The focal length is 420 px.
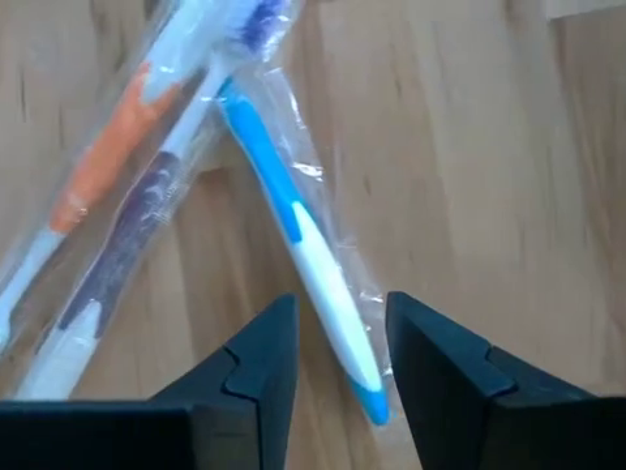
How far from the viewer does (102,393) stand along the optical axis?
131 millimetres

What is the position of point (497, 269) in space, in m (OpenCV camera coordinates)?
(0.057, 0.011, 0.130)

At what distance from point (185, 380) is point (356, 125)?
9.7 centimetres

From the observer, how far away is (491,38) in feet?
0.44

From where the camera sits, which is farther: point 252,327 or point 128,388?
point 128,388

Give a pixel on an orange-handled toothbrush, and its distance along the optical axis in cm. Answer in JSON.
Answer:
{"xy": [78, 208], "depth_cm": 13.3}

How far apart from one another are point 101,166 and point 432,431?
0.389ft

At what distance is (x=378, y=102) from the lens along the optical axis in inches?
5.32

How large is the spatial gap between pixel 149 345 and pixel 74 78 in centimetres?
9.1

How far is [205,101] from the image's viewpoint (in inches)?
5.06

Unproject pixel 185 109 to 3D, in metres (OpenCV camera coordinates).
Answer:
(-0.040, -0.040, 0.134)

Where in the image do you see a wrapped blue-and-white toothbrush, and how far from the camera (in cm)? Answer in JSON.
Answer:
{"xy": [303, 248], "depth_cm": 12.4}

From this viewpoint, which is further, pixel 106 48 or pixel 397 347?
pixel 106 48

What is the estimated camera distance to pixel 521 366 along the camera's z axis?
6.8 centimetres

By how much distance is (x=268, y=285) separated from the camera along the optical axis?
13.2 cm

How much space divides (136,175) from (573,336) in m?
0.14

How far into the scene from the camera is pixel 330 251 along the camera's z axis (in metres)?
0.13

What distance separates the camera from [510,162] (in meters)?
0.13

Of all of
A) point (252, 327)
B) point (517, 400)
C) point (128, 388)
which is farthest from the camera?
point (128, 388)
